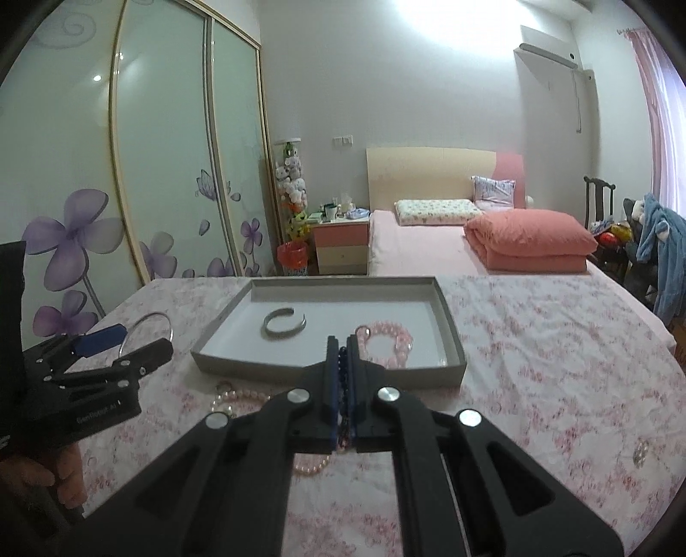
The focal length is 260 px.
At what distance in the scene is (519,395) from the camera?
219 millimetres

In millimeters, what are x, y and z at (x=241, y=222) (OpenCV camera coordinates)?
(-730, -420, 1793)

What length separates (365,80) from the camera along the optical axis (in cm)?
181.3

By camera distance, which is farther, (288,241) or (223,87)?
(288,241)

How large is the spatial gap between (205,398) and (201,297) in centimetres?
29.1

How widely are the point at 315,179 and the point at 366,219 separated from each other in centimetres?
64.5

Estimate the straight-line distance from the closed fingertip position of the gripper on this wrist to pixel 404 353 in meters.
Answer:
0.190

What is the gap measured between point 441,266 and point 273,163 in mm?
1776

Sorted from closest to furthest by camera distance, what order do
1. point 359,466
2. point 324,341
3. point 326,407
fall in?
point 326,407 < point 359,466 < point 324,341

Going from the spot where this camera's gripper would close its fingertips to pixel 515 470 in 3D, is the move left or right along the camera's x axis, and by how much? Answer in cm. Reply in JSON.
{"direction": "right", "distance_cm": 4.5}

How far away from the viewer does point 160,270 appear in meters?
1.035

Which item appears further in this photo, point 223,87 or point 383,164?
point 383,164

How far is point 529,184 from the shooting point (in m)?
1.954

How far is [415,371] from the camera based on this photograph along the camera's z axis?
0.803 feet

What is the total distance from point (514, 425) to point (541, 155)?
108.74 inches

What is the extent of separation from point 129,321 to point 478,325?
0.655 metres

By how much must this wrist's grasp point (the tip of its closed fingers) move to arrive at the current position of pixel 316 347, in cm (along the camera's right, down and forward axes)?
(-3.5, 5.3, 21.2)

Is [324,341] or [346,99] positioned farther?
[346,99]

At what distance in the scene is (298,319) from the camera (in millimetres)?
402

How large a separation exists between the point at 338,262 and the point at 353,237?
25.3 centimetres

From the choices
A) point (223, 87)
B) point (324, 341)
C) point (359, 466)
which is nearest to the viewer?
point (359, 466)

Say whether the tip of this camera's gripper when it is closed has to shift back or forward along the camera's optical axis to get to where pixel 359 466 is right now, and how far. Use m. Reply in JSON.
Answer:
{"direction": "forward", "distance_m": 0.057}

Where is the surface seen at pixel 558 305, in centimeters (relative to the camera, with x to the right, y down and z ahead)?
(38.3, 4.5, 34.8)

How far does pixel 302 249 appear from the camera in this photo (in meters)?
2.114

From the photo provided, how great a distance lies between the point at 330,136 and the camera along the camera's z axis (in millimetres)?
2077

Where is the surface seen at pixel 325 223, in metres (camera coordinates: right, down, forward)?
(-0.134, -0.450, 2.087)

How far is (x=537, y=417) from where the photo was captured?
0.614ft
